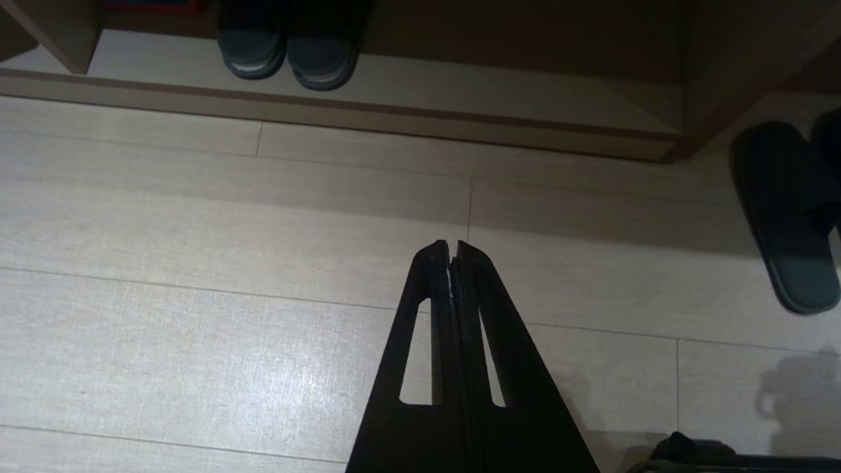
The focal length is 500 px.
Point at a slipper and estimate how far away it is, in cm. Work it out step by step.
Location: (791, 194)
Edges: (765, 123), (833, 306)
Size in the image = √((833 − 765)² + (306 − 123)²) = 195 px
Physical size ≈ 26.6 cm
Depth = focal length × physical size ÷ size in the image = 500 × 26.6 ÷ 195 = 68.2 cm
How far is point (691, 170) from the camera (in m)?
0.698
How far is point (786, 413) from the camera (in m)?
0.628
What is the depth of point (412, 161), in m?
0.694
